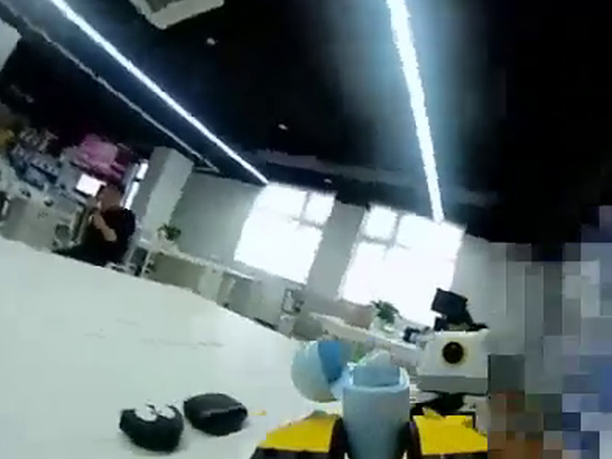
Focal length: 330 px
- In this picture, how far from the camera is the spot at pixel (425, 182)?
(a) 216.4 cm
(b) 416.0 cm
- (b) 416.0 cm
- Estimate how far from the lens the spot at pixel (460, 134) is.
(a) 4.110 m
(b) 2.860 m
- (b) 2.860 m
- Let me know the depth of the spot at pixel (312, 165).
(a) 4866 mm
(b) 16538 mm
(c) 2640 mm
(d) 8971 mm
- (a) 4866 mm
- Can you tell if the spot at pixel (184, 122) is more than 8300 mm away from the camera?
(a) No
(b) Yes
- (a) No
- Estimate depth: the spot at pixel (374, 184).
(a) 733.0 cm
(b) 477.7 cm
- (b) 477.7 cm
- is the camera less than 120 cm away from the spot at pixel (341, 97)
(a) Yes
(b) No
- (b) No
